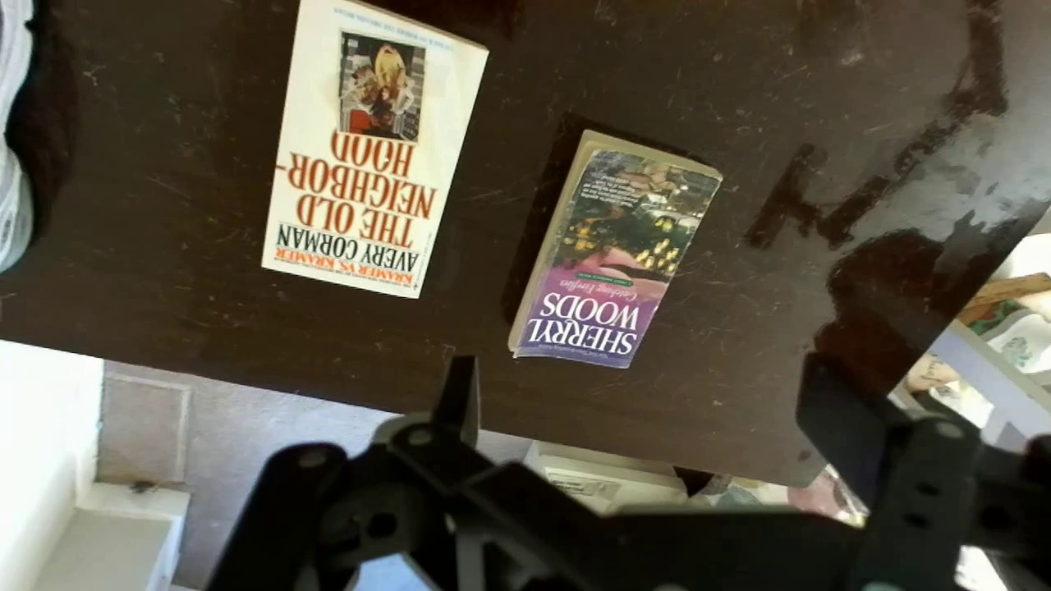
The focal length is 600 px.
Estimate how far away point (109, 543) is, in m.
1.41
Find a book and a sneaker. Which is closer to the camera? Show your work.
Book: at (636, 191), depth ≈ 40.1 cm
Sneaker: at (12, 68), depth ≈ 32.0 cm
Comparison: 32.0 < 40.1
Closer to the camera: sneaker
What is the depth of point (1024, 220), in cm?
50.3
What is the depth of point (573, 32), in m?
0.38
